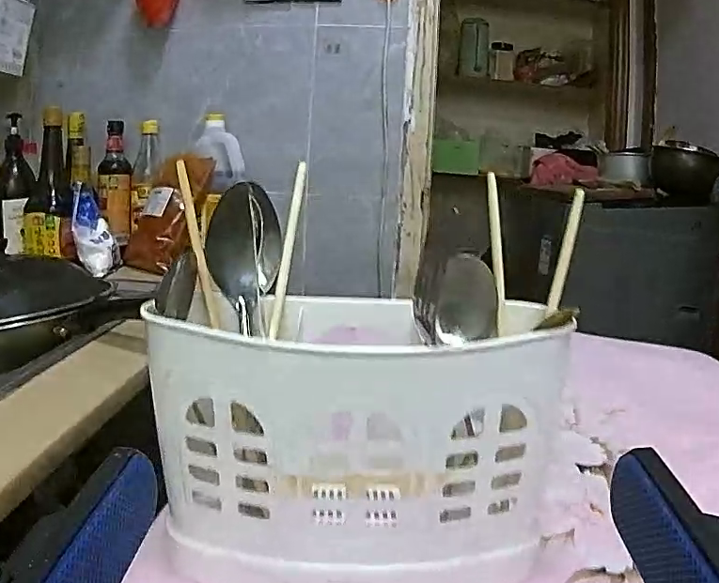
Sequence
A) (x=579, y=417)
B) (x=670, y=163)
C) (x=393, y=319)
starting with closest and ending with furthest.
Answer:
(x=393, y=319) < (x=579, y=417) < (x=670, y=163)

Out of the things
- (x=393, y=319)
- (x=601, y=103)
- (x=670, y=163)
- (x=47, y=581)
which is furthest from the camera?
(x=601, y=103)

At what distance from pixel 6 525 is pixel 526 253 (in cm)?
148.7

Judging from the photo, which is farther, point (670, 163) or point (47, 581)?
point (670, 163)

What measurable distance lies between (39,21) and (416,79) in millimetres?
770

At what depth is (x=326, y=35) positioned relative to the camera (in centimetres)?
92.1

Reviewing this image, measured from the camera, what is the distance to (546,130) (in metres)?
2.177

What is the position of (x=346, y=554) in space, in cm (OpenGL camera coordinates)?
(-0.6, -11.4, -23.3)

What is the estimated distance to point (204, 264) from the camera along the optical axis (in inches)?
10.20

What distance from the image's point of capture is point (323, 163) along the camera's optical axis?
972 millimetres

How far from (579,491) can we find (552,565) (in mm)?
77

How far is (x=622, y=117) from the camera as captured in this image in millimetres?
1990

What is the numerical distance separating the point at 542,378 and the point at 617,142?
2.097 m

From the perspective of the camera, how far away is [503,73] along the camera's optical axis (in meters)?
2.113

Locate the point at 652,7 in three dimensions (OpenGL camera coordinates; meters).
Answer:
(1.086, 1.068, -1.764)

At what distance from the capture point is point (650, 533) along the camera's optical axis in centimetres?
8.7

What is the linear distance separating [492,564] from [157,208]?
78.5 cm

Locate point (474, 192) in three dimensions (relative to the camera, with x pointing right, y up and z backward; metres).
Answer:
(0.453, 0.391, -2.235)

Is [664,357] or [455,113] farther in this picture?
[455,113]

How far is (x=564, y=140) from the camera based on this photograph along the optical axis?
6.819 feet

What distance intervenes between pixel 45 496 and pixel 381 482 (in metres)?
0.254

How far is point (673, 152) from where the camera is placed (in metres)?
1.342

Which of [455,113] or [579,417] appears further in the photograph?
[455,113]
